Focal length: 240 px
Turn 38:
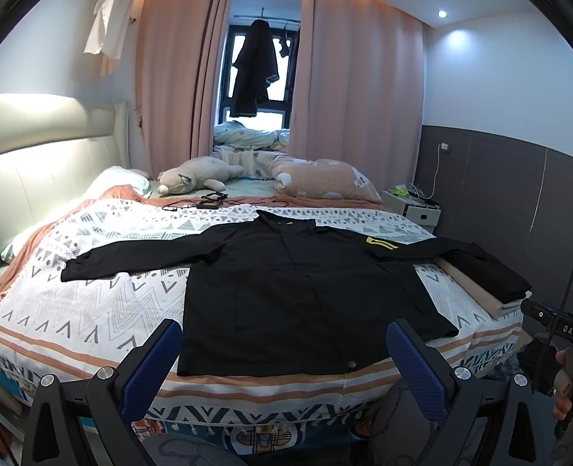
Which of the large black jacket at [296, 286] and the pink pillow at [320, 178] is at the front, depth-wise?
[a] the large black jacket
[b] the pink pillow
a
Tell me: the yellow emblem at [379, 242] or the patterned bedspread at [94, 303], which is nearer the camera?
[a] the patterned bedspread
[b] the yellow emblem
a
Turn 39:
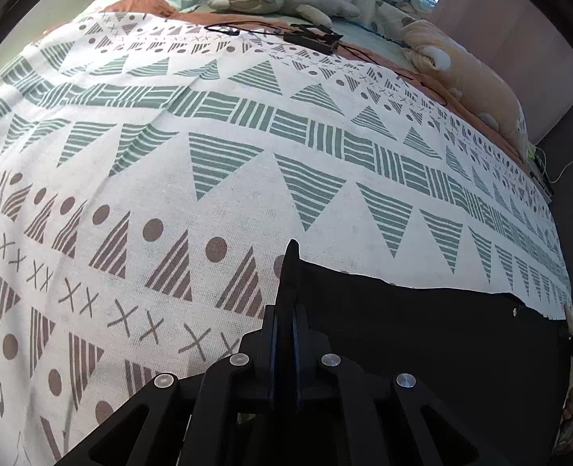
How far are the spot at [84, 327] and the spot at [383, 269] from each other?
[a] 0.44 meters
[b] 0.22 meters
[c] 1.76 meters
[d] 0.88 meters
b
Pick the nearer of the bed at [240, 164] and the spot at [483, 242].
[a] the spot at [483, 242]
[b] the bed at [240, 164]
b
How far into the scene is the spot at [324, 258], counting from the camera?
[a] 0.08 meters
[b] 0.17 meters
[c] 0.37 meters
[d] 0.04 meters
b
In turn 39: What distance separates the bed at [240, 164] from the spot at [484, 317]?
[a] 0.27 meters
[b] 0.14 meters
a
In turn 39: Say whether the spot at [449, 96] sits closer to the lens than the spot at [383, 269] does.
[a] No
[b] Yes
a
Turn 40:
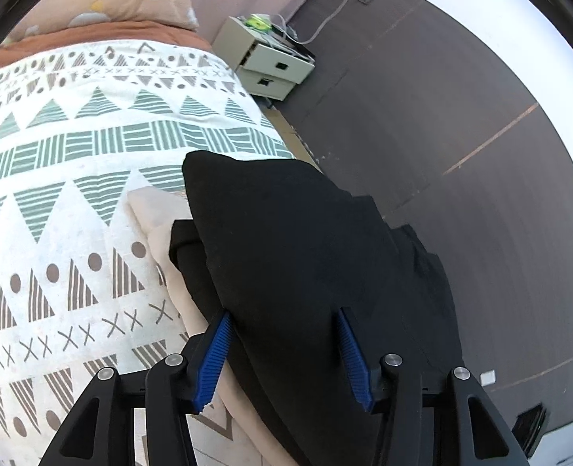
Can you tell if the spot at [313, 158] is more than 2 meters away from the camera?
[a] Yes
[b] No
b
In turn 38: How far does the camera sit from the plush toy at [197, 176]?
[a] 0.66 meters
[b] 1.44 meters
b
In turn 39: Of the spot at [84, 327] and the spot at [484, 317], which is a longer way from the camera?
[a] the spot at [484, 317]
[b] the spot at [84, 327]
a
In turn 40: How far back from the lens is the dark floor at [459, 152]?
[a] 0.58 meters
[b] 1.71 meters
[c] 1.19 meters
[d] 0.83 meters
d
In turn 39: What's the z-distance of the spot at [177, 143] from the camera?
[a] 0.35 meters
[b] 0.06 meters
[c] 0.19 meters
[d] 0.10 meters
c
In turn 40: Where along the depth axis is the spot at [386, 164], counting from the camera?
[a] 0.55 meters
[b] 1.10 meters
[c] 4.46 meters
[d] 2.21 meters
b
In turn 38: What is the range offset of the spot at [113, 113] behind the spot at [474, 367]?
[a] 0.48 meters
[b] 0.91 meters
b
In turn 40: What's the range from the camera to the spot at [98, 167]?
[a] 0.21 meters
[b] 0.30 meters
a
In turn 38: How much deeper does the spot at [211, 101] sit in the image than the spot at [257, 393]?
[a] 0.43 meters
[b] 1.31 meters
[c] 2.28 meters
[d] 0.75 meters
b
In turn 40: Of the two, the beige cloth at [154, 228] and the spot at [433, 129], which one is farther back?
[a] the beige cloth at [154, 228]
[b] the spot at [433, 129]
b
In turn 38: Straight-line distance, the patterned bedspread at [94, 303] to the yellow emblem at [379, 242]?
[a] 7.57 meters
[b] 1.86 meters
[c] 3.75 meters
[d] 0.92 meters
d
